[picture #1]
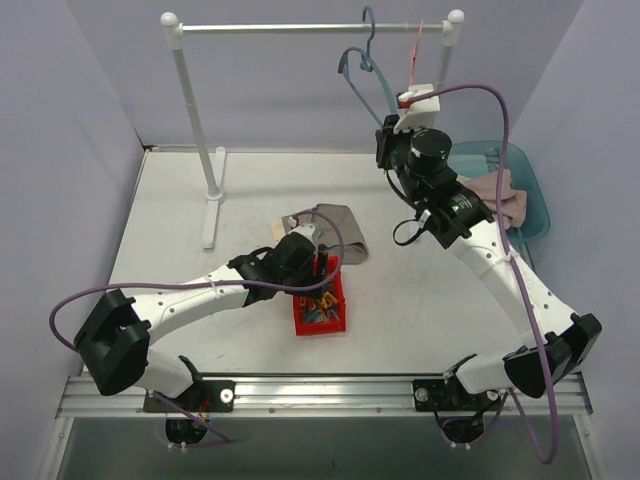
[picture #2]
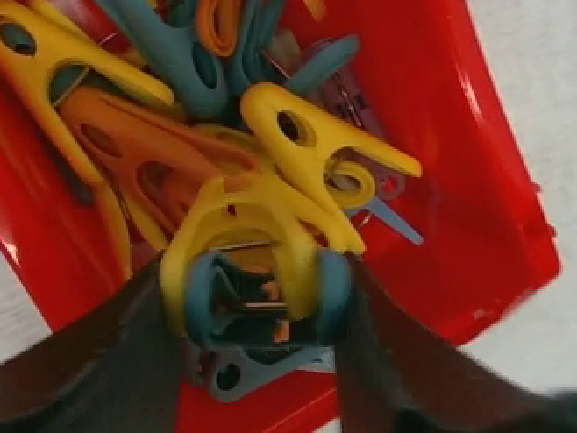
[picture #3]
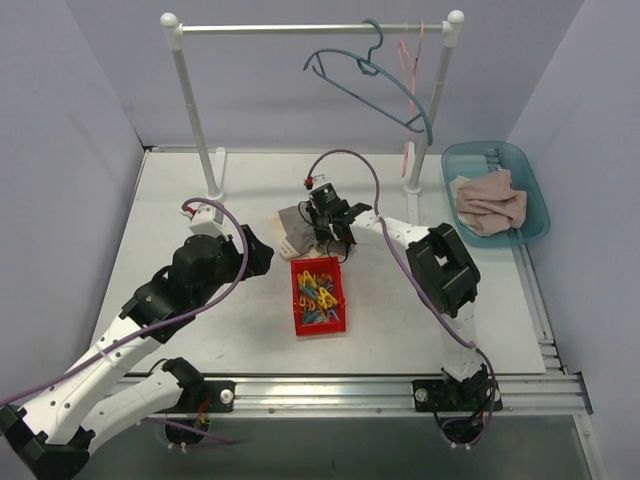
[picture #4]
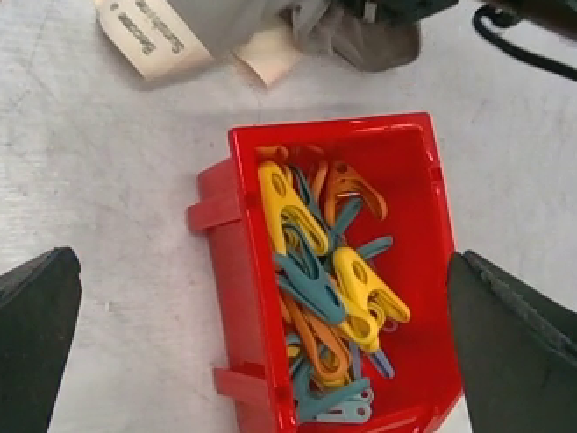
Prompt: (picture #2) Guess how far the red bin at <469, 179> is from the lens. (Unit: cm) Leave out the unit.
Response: 19.0

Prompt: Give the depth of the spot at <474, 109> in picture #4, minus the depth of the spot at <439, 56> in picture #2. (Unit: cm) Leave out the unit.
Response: 32.4

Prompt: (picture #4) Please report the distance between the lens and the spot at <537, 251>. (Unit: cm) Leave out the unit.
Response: 50.5

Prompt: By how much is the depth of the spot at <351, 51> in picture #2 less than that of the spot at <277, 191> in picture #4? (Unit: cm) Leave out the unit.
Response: 17.7

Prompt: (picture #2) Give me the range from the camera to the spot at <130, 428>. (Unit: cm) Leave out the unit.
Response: 9.0

